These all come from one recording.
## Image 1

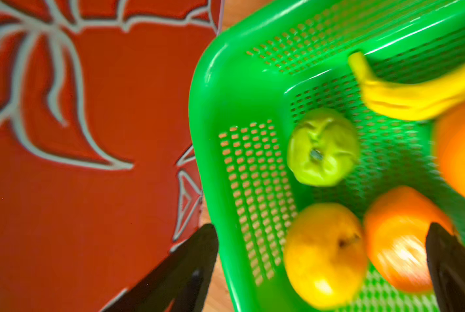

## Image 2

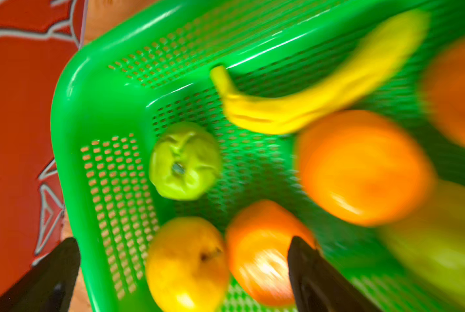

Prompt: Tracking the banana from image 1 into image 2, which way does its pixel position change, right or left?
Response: left

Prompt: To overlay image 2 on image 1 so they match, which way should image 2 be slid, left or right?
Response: right

